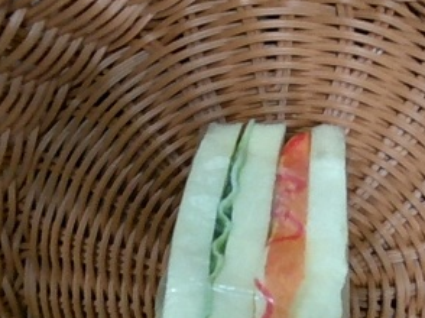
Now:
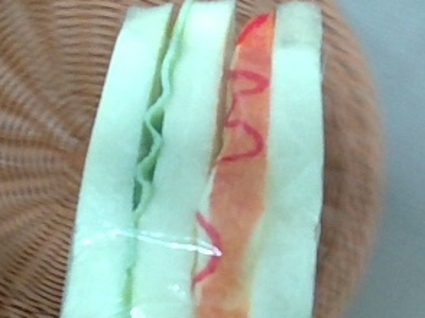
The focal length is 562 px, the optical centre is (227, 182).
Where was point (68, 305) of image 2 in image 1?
moved
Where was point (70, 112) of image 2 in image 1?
hidden
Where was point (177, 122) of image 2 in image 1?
moved
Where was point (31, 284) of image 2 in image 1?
out of view
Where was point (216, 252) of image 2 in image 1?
moved
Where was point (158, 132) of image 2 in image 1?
moved
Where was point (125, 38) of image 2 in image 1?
moved
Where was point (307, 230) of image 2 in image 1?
moved
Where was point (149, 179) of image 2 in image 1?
moved
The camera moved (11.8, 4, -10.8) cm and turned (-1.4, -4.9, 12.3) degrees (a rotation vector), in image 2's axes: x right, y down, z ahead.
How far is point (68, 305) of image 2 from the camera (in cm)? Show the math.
Same point in image 1: it moved, so can't triangulate
Estimated depth ≈ 9.4 cm
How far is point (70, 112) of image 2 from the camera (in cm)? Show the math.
Same point in image 1: hidden, so can't triangulate
Estimated depth ≈ 32.0 cm
